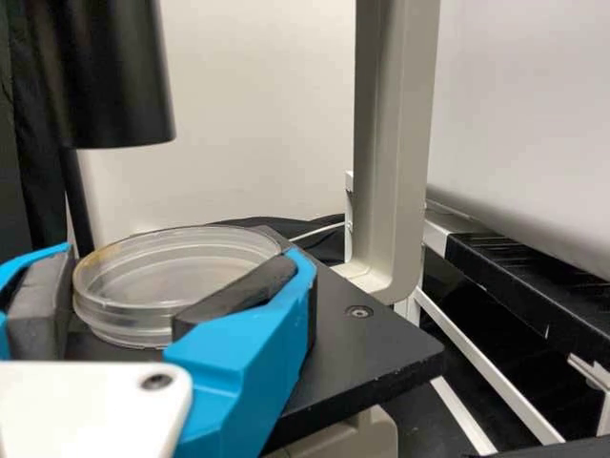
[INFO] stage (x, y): column 381, row 354
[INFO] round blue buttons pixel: Round blue buttons not found.
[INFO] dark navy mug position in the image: Not in this picture.
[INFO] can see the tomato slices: No.
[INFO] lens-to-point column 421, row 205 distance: 21.5 cm.
